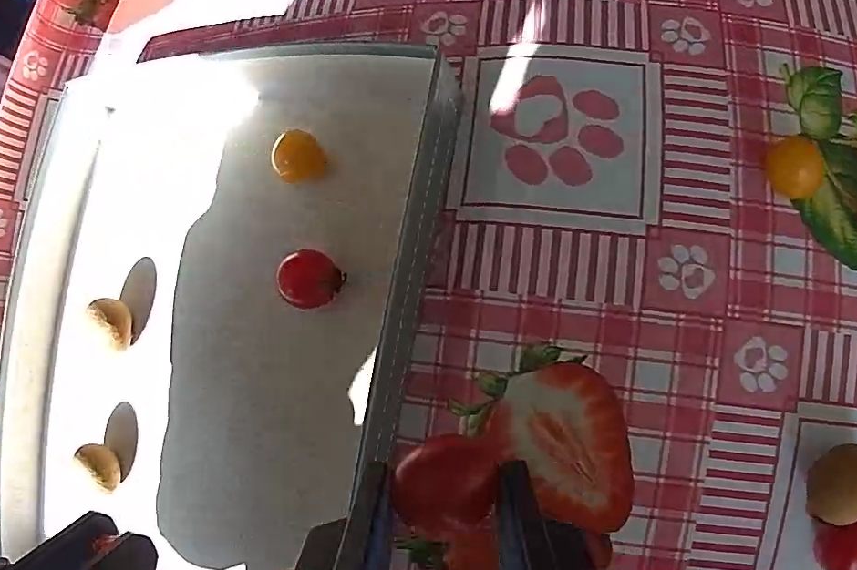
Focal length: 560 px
1. For someone standing behind the camera and looking the same way, is the yellow fruit located at (797,167) to their left or right?
right
2. If the image were rotated 90 degrees counterclockwise, would the red tomato located at (847,550) be below or above the red fruit located at (310,279)?
above
3. If the photo were read like a map with north at the top, which of the red tomato located at (847,550) or the yellow fruit located at (797,167) would be further north?
the yellow fruit
4. If the robot visits the yellow fruit located at (797,167) first and then the red fruit located at (310,279), which way does it travel between them, left or right?
left
5. When a scanner sweeps this picture from top to bottom, does it reach the red fruit located at (310,279) earlier than the yellow fruit located at (797,167)?
no
